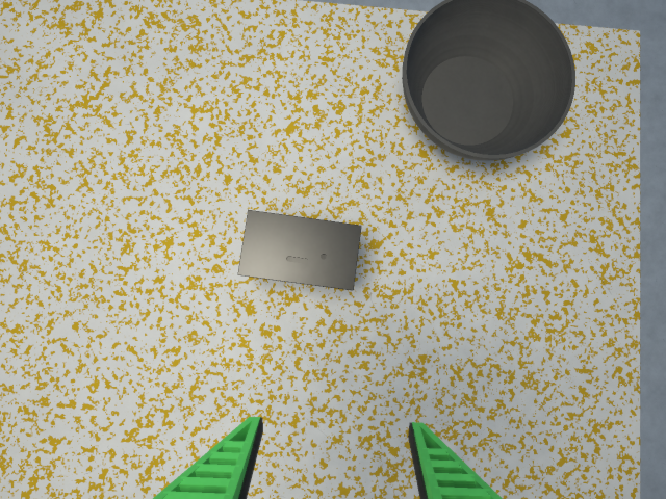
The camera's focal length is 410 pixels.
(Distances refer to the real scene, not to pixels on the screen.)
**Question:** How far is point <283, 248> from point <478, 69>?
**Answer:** about 0.275 metres

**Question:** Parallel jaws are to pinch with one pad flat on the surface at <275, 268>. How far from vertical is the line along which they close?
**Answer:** about 0°

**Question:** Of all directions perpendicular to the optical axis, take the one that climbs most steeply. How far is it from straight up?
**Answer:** about 85°

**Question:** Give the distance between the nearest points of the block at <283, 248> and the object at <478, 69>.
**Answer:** about 0.102 metres

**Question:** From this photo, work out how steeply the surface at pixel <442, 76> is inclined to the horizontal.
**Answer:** about 0°

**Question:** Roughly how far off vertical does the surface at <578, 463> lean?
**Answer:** about 90°

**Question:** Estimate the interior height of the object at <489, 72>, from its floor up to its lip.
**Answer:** about 0.053 metres

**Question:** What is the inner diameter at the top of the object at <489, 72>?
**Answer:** about 0.147 metres

